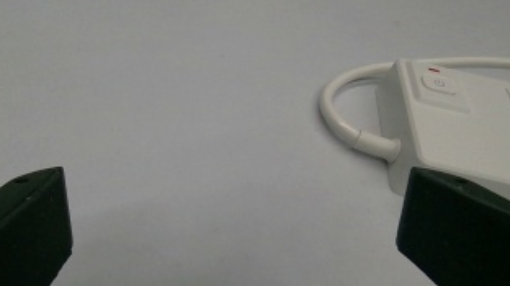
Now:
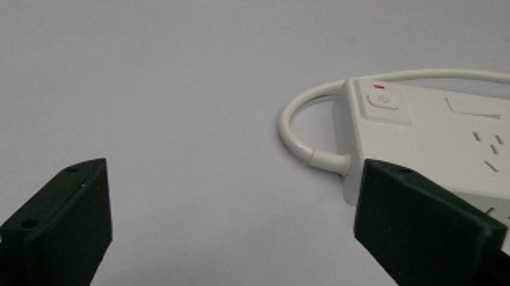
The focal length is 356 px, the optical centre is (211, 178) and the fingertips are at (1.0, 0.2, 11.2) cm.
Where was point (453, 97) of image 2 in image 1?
out of view
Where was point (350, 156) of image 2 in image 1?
[400, 141]
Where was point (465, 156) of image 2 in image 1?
out of view
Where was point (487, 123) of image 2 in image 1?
out of view
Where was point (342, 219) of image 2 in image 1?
[388, 210]
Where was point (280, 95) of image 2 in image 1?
[321, 74]
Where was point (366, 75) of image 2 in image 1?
[419, 59]
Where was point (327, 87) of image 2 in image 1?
[374, 68]
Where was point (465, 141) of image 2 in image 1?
out of view
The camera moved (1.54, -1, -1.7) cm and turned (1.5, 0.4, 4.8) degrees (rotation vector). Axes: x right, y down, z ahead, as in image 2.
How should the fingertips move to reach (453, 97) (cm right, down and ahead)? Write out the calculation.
Match in image 1: out of view, so can't triangulate
Depth ≈ 22.3 cm
Right of the camera ≈ 15.4 cm
Down from the camera ≈ -5.2 cm
Offset = (right, down, depth) − fingertips = (15.4, -5.2, 22.3) − (1.0, 0.2, 11.2) = (14.4, -5.4, 11.1) cm
Between the fingers? no
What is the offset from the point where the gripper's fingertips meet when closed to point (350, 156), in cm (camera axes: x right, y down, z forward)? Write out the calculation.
Match in image 1: (400, 141)
Lens distortion: small
With the camera's turn undone = (400, 141) rotated by (-1.5, -0.4, -4.8) degrees = (393, 135)
Disparity in x = 393 − 350 = 43 px
Pixels from centre = 393 − 211 = 182 px
Depth = (focal length × move right − pixels from centre × move ahead) ÷ disparity = (356 × 1.54 − 182 × (-1.7)) ÷ 43 = (548.24 − (-309.4)) ÷ 43 = 857.64 ÷ 43 = 19.9 cm
Right of the camera = (x − centre x) × depth ÷ focal length = (350 − 211) × 19.9 ÷ 356 = 7.8 cm
Down from the camera = (y − centre y) × depth ÷ focal length = (156 − 178) × 19.9 ÷ 356 = -1.2 cm
Offset = (right, down, depth) − fingertips = (7.8, -1.2, 19.9) − (1.0, 0.2, 11.2) = (6.8, -1.4, 8.7) cm
Between the fingers? no
